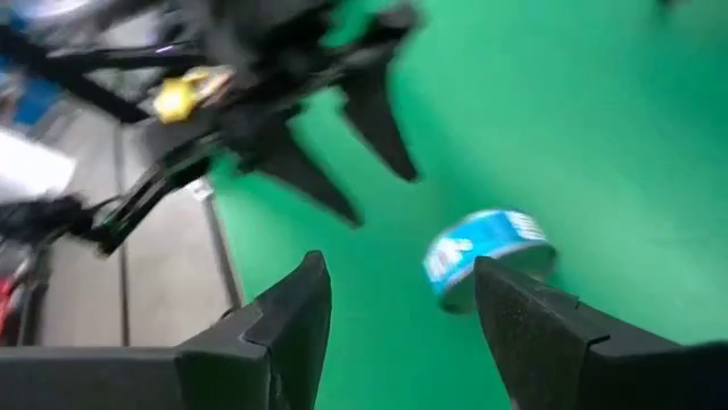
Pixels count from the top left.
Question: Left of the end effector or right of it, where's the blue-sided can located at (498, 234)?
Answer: Right.

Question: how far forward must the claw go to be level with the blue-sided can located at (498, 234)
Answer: About 10.9 centimeters.

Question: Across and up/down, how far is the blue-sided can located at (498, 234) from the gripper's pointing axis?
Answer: 6.8 centimeters to the right, 3.8 centimeters down.

